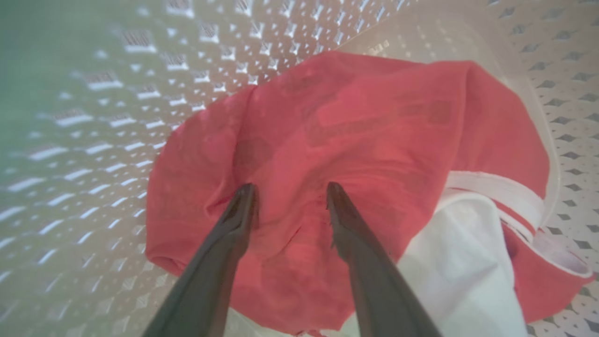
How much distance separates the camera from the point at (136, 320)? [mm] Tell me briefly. I'd say 126 millimeters.
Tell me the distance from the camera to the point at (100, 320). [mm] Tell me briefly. Estimated at 108 millimeters.
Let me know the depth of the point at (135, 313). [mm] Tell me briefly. That's 125 millimeters.
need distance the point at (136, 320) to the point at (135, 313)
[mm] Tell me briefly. About 5 millimeters, straight-line.
